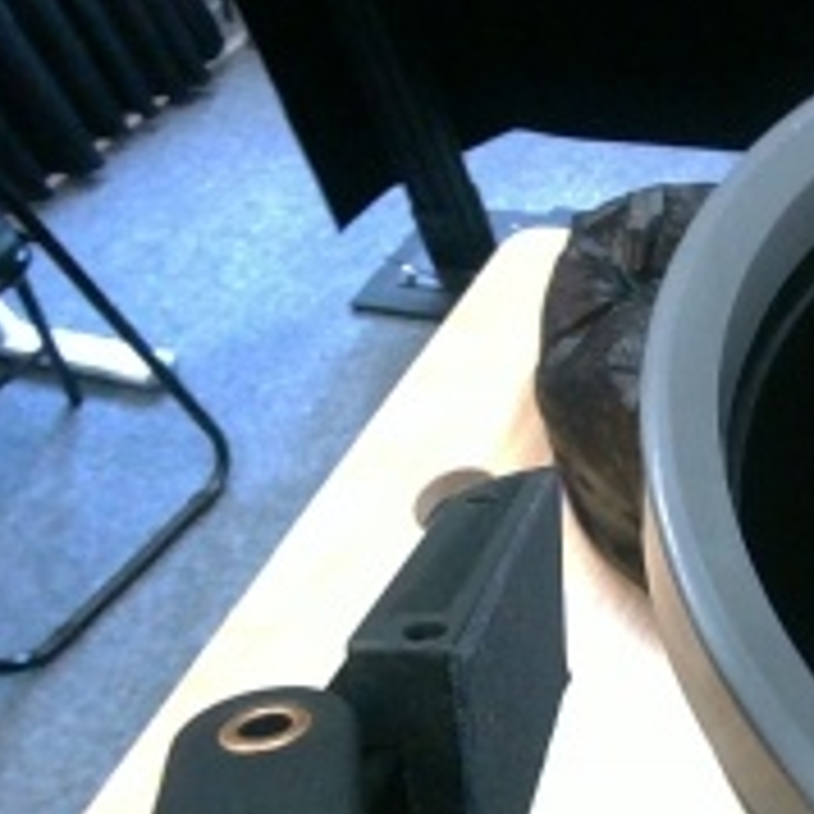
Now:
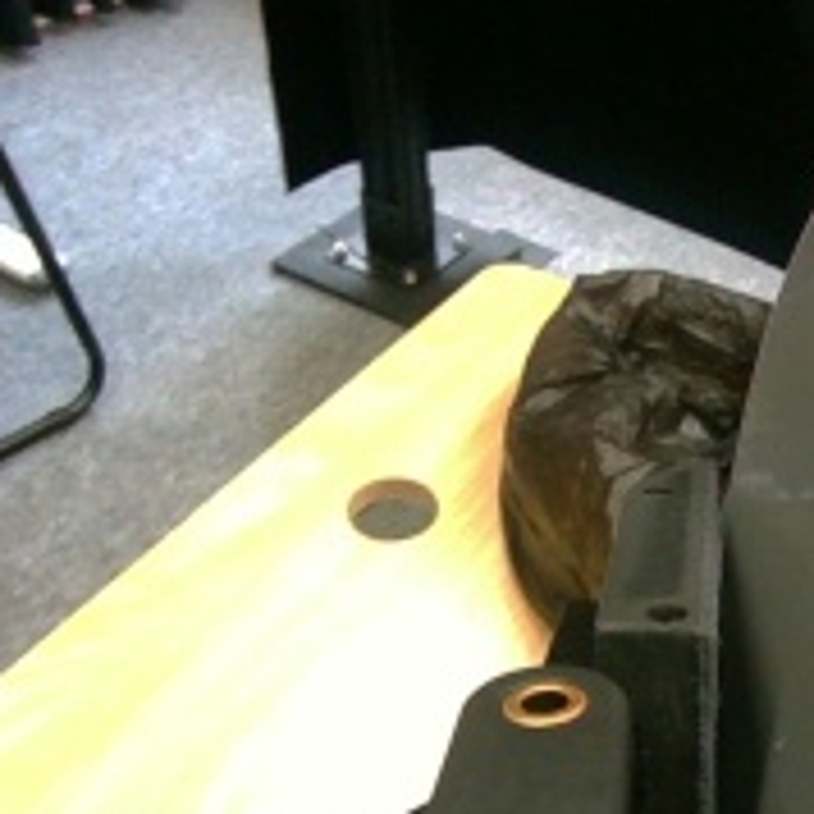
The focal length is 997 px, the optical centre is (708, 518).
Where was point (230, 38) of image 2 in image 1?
[264, 104]
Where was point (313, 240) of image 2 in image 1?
[382, 271]
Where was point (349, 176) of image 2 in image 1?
[399, 199]
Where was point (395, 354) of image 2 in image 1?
[433, 350]
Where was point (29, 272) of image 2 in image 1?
[143, 375]
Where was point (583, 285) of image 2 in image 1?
[582, 223]
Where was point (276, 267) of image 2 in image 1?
[355, 306]
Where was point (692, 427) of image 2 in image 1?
hidden
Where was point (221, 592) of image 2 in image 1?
[311, 623]
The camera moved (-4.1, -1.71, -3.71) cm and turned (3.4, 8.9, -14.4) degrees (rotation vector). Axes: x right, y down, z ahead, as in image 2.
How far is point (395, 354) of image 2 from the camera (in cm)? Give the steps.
In image 1: (433, 350)
Lens distortion: small
Corrected for the turn = (433, 350) rotated by (-3.4, -8.9, 14.4) degrees = (310, 317)
Disparity in x = 310 - 395 = -85 px
Pixels from centre = 310 - 708 = -398 px
Depth = (focal length × move right - pixels from centre × move ahead) / disparity = (997 × (-4.1) - (-398) × (-3.71)) / (-85) = (-4087.7 - 1476.58) / (-85) = -5564.28 / (-85) = 65.5 cm
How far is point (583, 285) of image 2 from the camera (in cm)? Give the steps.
In image 1: (582, 223)
Lens distortion: small
Corrected for the turn = (582, 223) rotated by (-3.4, -8.9, 14.4) degrees = (497, 237)
Disparity in x = 497 - 583 = -86 px
Pixels from centre = 497 - 708 = -211 px
Depth = (focal length × move right - pixels from centre × move ahead) / disparity = (997 × (-4.1) - (-211) × (-3.71)) / (-86) = (-4087.7 - 782.81) / (-86) = -4870.51 / (-86) = 56.6 cm
